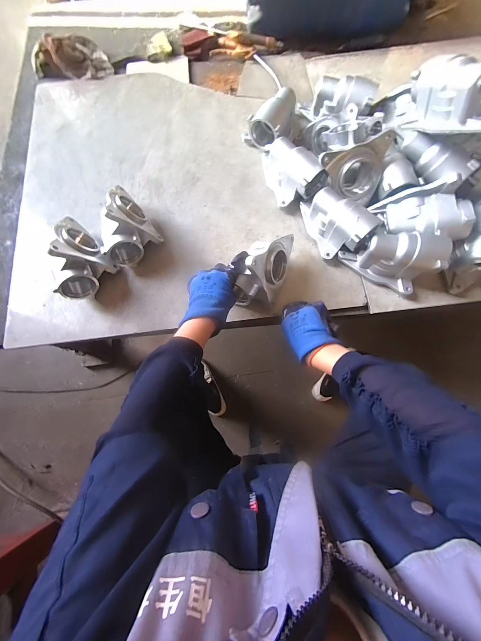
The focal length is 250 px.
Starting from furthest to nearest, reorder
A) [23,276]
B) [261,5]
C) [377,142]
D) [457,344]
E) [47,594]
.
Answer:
[457,344]
[261,5]
[23,276]
[377,142]
[47,594]

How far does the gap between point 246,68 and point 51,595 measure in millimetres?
1056

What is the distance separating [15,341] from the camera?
20.76 inches

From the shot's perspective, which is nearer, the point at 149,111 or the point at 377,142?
the point at 377,142

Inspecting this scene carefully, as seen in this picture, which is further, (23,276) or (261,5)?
(261,5)

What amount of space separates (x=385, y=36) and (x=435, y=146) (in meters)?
0.570

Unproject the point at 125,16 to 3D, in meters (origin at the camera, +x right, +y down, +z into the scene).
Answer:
(-0.359, -0.947, 0.790)

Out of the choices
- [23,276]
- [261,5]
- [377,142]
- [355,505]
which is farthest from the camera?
[261,5]

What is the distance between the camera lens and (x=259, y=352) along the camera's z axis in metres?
0.950

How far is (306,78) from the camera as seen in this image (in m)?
0.713

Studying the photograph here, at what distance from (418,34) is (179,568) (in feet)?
4.396

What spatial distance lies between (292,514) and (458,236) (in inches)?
22.29

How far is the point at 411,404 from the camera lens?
309mm

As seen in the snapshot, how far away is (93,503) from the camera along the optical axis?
209 millimetres

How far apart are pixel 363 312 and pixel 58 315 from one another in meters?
0.668

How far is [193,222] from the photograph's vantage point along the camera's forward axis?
597 mm

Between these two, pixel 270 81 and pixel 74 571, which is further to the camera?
pixel 270 81

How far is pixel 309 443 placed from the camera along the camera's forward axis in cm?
87.3

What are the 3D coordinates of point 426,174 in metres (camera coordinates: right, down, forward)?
(0.381, -0.298, 0.519)

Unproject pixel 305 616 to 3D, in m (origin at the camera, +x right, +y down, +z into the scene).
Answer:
(0.032, 0.145, 0.124)

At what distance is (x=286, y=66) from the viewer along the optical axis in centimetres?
73.2

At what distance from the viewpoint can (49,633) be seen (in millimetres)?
141

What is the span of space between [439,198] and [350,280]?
0.217 m
